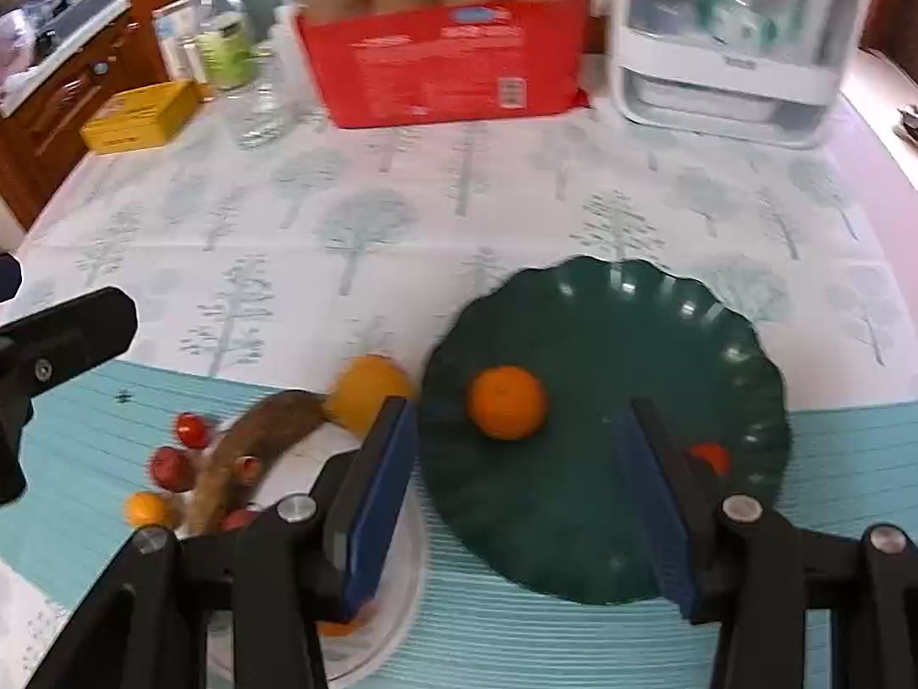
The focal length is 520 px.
Quick check: width of the mandarin?
1. 1.9 inches
2. 0.9 inches
1.
dist the mandarin at (x=508, y=403) to the dark green scalloped plate at (x=601, y=521)?
1. 3.6 inches
2. 5.6 inches
3. 8.7 inches
4. 2.3 inches
1.
How far into the scene is the dark green scalloped plate, counting from the camera?
1. 17.7 inches
2. 6.9 inches
3. 11.0 inches
3.
If I'm looking through this camera, how far away is the mandarin?
1. 5.5 inches
2. 25.1 inches
3. 53.5 inches
4. 11.8 inches
4.
